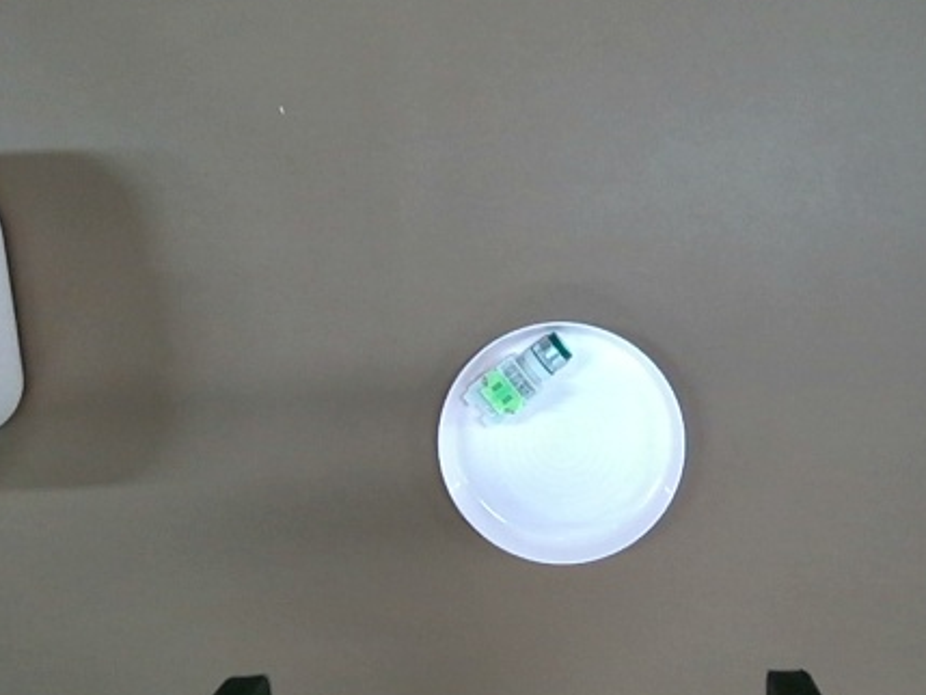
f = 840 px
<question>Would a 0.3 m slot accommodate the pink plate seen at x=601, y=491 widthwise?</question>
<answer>yes</answer>
